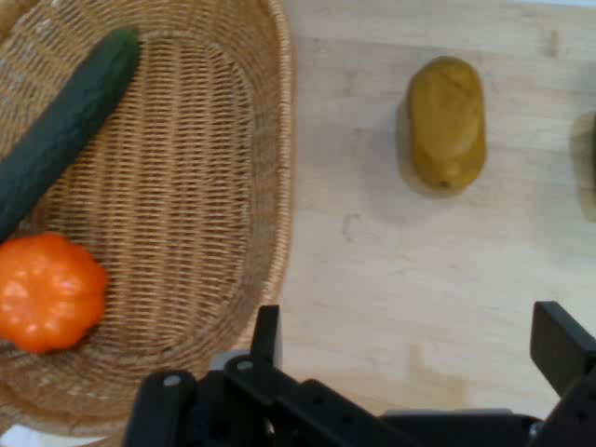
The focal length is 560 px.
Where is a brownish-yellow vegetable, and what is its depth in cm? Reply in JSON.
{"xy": [446, 122], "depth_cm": 36.5}
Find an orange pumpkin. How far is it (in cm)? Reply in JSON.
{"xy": [49, 291], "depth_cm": 37.6}
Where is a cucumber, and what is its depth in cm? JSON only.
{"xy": [64, 126], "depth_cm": 41.3}
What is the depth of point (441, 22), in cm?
44.5
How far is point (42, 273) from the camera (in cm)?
37.6
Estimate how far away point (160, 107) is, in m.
0.461
